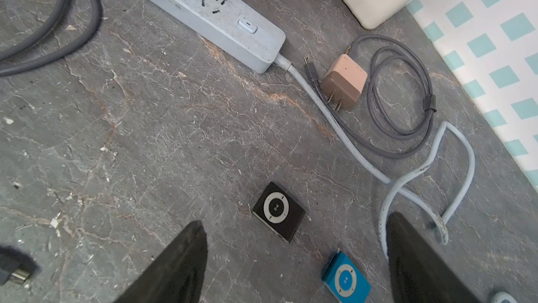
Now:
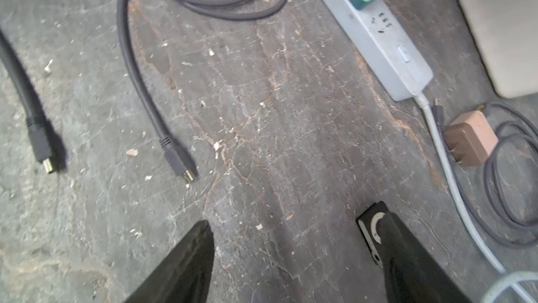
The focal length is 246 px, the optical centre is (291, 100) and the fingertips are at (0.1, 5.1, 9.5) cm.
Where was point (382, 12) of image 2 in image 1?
out of view
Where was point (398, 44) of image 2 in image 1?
[238, 18]
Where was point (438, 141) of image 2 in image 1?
[315, 97]
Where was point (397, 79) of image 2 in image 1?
[249, 54]
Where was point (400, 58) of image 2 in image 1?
[245, 31]
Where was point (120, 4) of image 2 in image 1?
out of view
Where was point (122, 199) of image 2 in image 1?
out of view
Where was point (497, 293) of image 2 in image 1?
[388, 205]
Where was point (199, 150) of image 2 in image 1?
[31, 239]
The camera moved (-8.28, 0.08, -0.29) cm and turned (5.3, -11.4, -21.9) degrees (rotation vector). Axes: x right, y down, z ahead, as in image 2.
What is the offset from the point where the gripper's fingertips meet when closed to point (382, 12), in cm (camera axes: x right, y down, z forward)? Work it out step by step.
Same point in image 1: out of view, so can't triangulate
Estimated depth ≈ 25.2 cm
Right of the camera ≈ 9.3 cm
Down from the camera ≈ -8.3 cm
Offset = (right, down, depth) - fingertips = (9.3, -8.3, 25.2) - (0.1, 5.1, 9.5) = (9.2, -13.4, 15.7) cm
Would the fingertips close on that exact spot? no
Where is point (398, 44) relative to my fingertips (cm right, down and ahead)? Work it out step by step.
Same point in image 1: (238, 18)
Lens distortion: small
Corrected for the turn = (238, 18) rotated by (-5.3, 11.4, 21.9) degrees = (316, 39)
Shift in x = 316 - 398 = -82 px
Pixels from centre = 316 - 291 = 25 px
Depth = (focal length × move right - pixels from centre × move ahead) / shift = (246 × (-8.28) - 25 × (-0.29)) / (-82) = (-2036.88 - (-7.25)) / (-82) = -2029.63 / (-82) = 24.8 cm
Right of the camera ≈ 10.7 cm
Down from the camera ≈ -5.2 cm
Offset = (right, down, depth) - fingertips = (10.7, -5.2, 24.8) - (0.1, 5.1, 9.5) = (10.6, -10.3, 15.3) cm
Would the fingertips close on that exact spot? no
